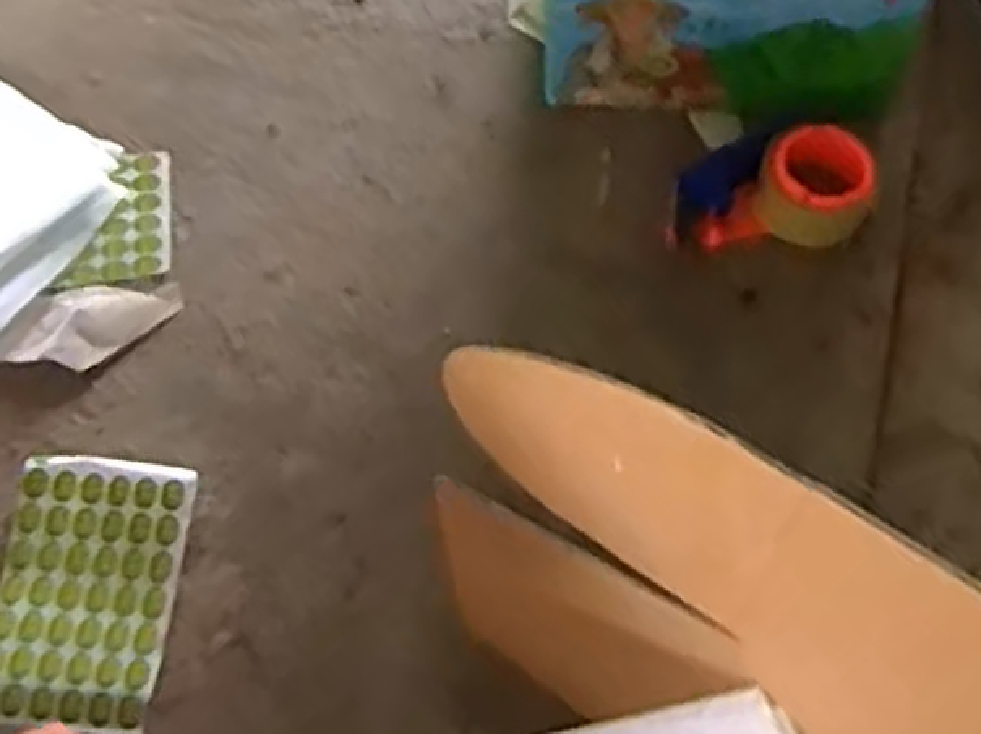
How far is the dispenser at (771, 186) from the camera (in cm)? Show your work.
Opposite edges: (674, 189), (877, 184)
Real size: about 15.3 cm
Size in pixels = sqrt((877 - 674)^2 + (189 - 184)^2) = 203 px
Focal length: about 1260 px
Distance = focal length * real size / size in pixels = 1260 * 15.3 / 203 = 95.0 cm
